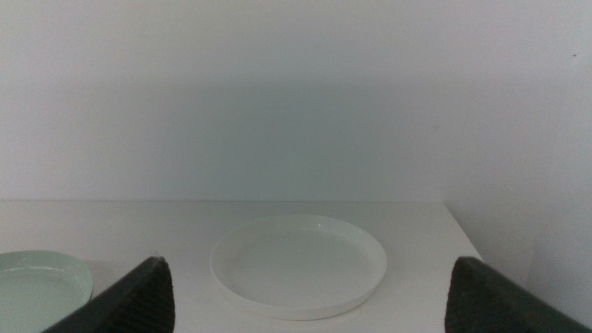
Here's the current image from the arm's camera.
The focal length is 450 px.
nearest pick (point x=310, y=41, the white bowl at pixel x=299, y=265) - the white bowl at pixel x=299, y=265
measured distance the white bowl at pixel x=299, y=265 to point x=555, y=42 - 17 in
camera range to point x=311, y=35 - 23 in
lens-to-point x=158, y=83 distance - 24 in
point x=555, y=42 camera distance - 23 in
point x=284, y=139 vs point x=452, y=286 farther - point x=284, y=139
